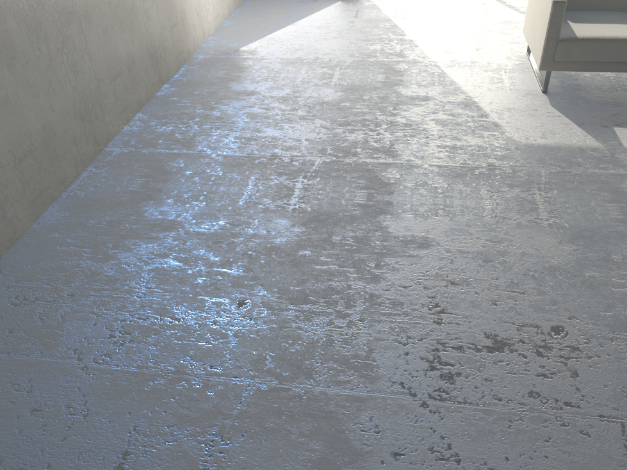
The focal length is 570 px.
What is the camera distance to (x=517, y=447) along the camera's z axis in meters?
1.72

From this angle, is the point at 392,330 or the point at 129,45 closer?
the point at 392,330

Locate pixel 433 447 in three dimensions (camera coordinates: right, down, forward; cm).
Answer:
(37, 65, 174)

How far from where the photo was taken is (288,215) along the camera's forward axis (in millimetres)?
2756

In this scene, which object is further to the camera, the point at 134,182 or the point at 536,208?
the point at 134,182

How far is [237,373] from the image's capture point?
6.53ft

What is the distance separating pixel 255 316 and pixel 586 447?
3.95 feet

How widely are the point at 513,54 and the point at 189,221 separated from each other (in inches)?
118

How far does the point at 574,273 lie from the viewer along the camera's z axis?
7.68 ft

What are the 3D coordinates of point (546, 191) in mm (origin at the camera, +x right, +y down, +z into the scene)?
(1165, -216, 2834)

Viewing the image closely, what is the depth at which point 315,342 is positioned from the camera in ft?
6.87

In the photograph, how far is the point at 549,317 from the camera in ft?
7.06

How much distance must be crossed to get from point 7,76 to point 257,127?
1.43 metres

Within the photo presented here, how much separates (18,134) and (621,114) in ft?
11.1

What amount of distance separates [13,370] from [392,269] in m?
1.50

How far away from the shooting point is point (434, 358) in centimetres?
201

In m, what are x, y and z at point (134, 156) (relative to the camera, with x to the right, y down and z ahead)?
(-1.04, -0.45, 3.29)

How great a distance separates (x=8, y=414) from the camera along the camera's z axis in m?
1.89

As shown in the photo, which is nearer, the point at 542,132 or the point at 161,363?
the point at 161,363

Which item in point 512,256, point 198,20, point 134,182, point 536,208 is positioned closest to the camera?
point 512,256

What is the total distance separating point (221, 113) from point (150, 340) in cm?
198

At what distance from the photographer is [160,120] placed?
3674mm

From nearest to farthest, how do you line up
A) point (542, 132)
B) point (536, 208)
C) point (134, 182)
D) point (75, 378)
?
point (75, 378) < point (536, 208) < point (134, 182) < point (542, 132)
